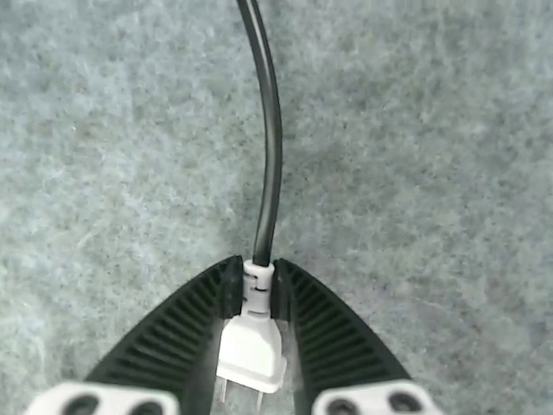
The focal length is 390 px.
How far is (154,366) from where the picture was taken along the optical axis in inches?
3.17

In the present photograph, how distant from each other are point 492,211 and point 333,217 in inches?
1.96

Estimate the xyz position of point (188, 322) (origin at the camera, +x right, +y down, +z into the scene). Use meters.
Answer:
(-0.023, 0.027, 0.093)

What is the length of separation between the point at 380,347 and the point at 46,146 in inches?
4.52

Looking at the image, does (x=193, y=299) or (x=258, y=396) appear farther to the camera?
(x=258, y=396)

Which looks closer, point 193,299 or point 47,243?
point 193,299

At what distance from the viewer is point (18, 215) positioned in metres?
0.127

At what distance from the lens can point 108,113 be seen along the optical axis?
0.121m

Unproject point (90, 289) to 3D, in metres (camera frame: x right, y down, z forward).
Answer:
(-0.065, 0.027, 0.130)

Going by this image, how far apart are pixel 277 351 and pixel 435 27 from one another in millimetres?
108

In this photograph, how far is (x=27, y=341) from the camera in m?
0.133

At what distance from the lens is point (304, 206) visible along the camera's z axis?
0.124 meters

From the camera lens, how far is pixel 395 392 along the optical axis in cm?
7.5

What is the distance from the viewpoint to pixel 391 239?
0.410 ft

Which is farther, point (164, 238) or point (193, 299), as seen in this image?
point (164, 238)

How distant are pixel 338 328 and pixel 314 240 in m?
0.038

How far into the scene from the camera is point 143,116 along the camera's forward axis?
121mm

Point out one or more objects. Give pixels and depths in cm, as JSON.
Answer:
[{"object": "white two-prong plug", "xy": [251, 346], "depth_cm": 12.1}]
